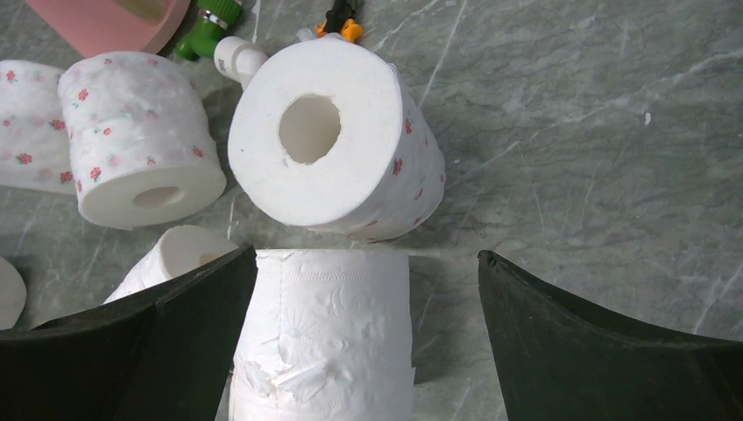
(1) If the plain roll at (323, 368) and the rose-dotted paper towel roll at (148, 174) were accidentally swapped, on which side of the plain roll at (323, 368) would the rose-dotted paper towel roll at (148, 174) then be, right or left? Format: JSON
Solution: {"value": "right"}
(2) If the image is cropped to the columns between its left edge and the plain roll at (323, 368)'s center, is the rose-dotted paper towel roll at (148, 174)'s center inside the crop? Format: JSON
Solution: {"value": "yes"}
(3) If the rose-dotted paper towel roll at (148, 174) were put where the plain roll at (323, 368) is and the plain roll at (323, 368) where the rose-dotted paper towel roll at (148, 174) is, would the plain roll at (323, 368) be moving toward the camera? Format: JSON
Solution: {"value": "no"}
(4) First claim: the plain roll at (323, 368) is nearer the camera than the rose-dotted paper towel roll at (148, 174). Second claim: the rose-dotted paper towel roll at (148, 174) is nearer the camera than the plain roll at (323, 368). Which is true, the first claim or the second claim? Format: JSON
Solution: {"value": "the first claim"}
